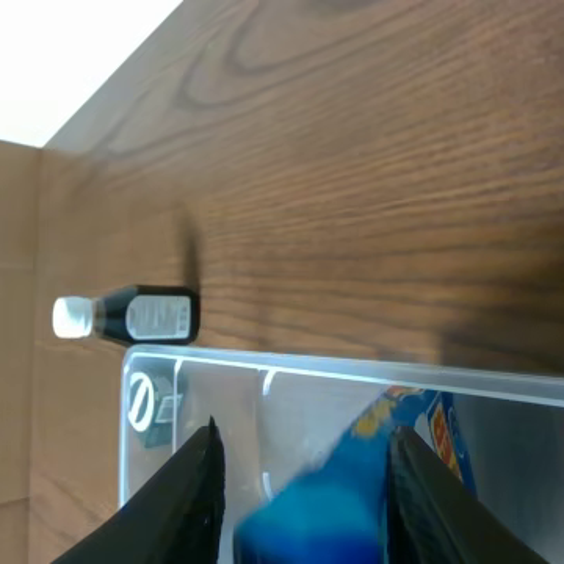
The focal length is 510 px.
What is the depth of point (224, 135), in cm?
42.1
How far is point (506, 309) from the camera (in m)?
0.234
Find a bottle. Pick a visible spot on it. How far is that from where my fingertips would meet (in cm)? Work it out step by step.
Where the fingertips would meet: pixel (303, 466), depth ≈ 9.5 cm
Bottle: pixel (146, 314), depth ≈ 40.4 cm
Forward = object depth − fingertip depth = 40.4 − 9.5 = 30.9 cm
Right of the fingertips ≈ -12.5 cm
Down from the fingertips ≈ -0.8 cm
Distance = √(forward² + right² + down²) = √(30.9² + (-12.5)² + (-0.8)²) = 33.3 cm
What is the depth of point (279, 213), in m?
0.362
